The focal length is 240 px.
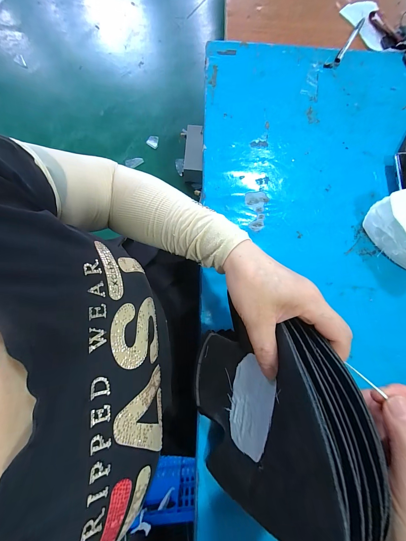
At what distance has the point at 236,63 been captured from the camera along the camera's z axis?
0.393 meters

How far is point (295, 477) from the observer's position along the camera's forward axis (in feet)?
0.611

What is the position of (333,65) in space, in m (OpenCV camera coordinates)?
(0.229, -0.362, 0.392)

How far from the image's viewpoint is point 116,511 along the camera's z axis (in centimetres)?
17.6

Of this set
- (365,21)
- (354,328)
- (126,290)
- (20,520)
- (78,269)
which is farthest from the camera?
(365,21)

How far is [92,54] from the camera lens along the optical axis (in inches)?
47.65

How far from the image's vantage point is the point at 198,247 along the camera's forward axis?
0.246 metres

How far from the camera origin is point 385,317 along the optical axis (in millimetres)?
337

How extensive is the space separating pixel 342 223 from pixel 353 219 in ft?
0.064

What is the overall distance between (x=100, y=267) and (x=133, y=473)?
0.156 metres

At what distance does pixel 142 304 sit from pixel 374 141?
44.7cm

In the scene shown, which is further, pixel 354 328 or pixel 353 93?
pixel 353 93

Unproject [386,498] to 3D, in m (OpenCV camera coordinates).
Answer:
(0.109, 0.134, 0.150)

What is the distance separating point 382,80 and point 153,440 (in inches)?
24.63

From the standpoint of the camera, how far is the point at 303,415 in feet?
0.602

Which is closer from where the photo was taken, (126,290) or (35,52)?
(126,290)

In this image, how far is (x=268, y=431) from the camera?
222mm

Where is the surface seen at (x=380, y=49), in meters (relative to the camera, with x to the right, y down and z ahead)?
(0.327, -0.407, 0.407)

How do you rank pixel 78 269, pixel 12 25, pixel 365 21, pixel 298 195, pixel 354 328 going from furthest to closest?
1. pixel 12 25
2. pixel 365 21
3. pixel 298 195
4. pixel 354 328
5. pixel 78 269

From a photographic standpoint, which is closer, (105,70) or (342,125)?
(342,125)

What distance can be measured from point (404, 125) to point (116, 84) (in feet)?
4.605

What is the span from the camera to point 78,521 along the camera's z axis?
0.514 ft
